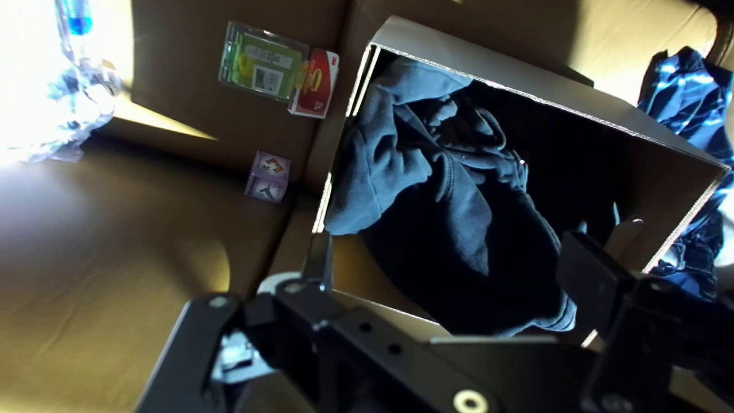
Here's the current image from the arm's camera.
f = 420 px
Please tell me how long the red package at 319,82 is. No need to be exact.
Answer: My estimate is 0.11 metres.
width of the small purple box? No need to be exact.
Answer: 0.07 metres, roughly.
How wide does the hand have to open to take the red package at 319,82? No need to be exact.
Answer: It's about 0.05 metres across.
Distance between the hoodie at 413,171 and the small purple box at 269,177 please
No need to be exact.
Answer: About 0.35 metres, straight-line.
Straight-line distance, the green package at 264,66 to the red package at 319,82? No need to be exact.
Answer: Best guess: 0.09 metres.
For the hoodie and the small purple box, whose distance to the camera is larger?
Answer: The small purple box is further.
